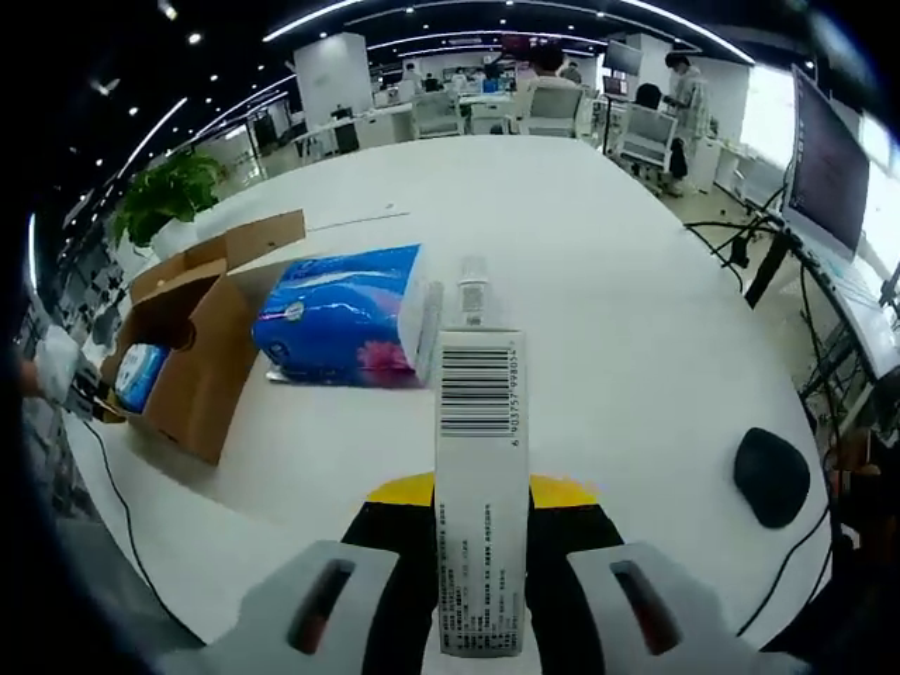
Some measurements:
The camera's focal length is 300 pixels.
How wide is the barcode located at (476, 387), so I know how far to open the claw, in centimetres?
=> 2.1cm
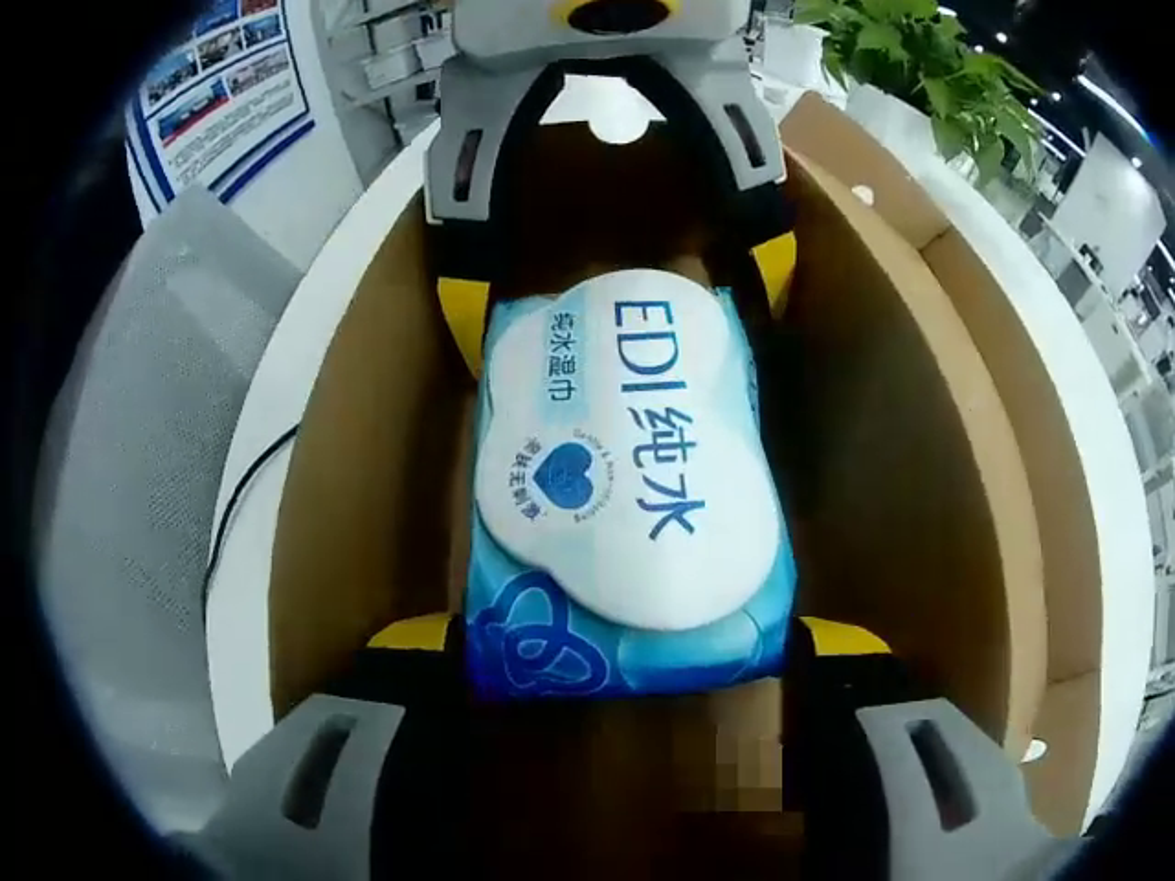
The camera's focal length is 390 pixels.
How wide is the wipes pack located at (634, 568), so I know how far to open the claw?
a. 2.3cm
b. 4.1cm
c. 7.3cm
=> c
